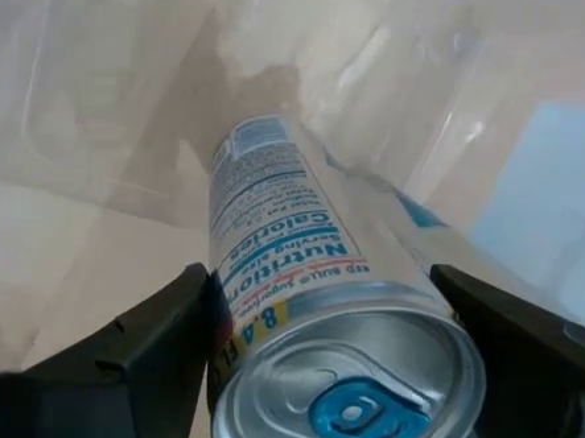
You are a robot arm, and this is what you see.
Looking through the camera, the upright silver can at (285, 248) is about 9.0 cm away.
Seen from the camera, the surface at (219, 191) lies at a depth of 13.7 cm.
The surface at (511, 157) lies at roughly 23.1 cm from the camera.
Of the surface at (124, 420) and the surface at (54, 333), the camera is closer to the surface at (124, 420).
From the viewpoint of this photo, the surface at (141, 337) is 7.1 cm away.
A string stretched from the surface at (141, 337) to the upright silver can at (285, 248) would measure 3.3 cm.
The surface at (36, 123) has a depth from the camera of 17.0 cm.
